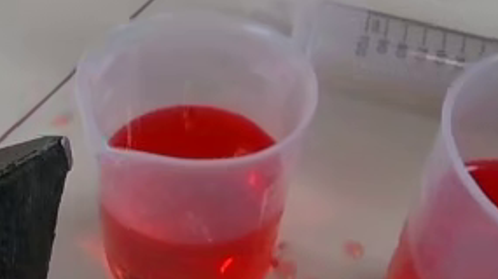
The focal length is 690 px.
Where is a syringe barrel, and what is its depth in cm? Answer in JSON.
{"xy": [399, 47], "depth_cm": 34.0}
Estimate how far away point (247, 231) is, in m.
0.22
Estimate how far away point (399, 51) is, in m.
0.34
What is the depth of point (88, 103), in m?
0.22
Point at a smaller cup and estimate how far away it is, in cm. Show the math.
Position in the image: (193, 163)
Edge pixels: (87, 132), (285, 190)
Apparent size = √((285 − 87)² + (190 − 132)²) = 206 px
Physical size ≈ 6.4 cm
Distance = focal length × physical size / apparent size = 690 × 6.4 / 206 = 21.4 cm
